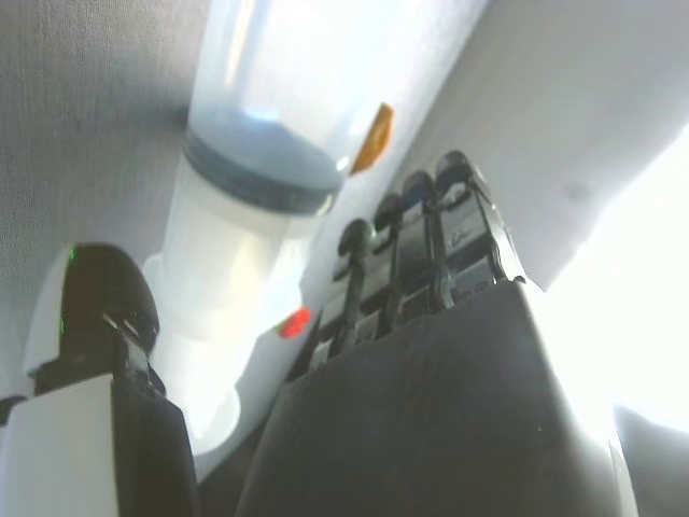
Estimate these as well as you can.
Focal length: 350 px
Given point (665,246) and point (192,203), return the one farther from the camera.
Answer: point (665,246)
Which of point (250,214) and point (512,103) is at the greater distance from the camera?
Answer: point (512,103)
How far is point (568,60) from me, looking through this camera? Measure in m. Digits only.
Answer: 0.456
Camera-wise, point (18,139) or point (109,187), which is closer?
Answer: point (18,139)
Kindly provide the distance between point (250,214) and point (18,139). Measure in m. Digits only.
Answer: 0.071
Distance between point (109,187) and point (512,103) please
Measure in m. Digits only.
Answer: 0.520
